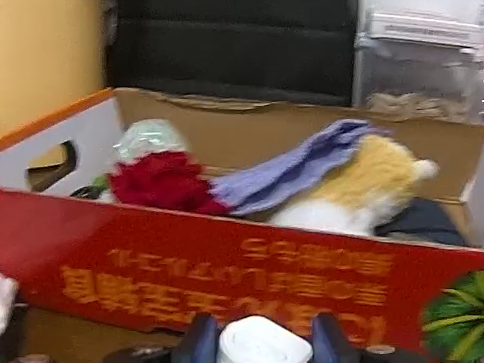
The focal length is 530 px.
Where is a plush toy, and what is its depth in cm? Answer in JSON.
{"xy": [363, 193], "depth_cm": 28.4}
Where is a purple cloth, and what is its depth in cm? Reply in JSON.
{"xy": [261, 186], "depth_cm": 26.4}
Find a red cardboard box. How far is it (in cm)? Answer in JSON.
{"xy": [131, 266], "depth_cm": 23.2}
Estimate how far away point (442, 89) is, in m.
0.46
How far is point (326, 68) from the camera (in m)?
0.49
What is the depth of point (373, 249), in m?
0.20
